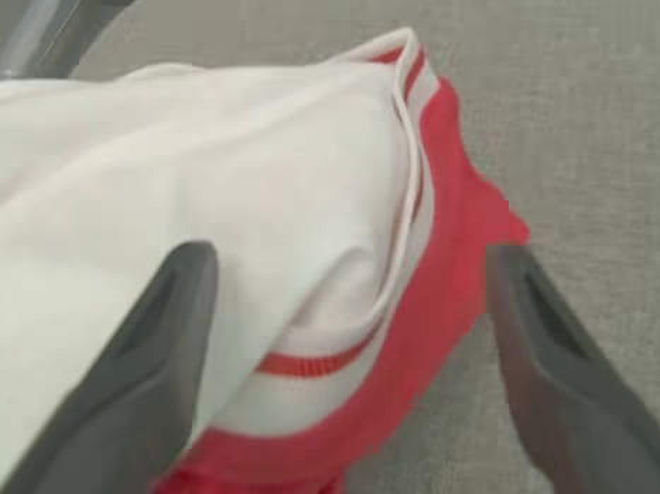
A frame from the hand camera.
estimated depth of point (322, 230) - 5 in
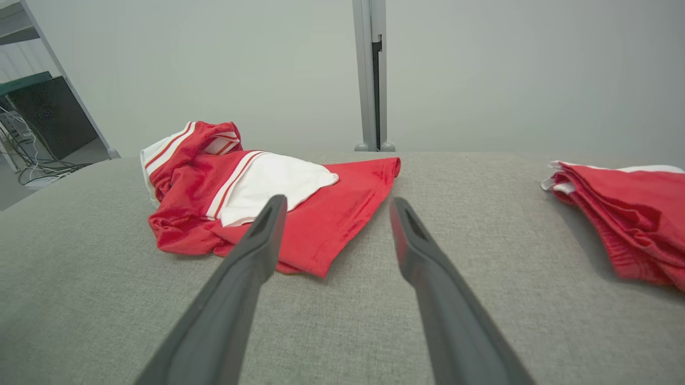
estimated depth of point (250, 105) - 28 in
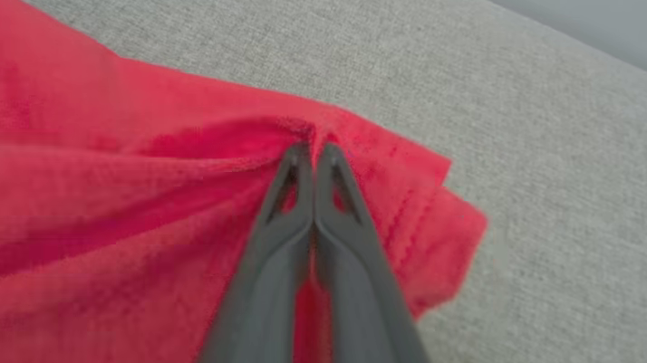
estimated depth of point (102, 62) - 6 in
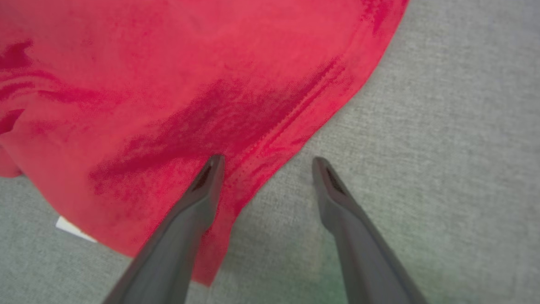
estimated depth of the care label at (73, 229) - 4 in
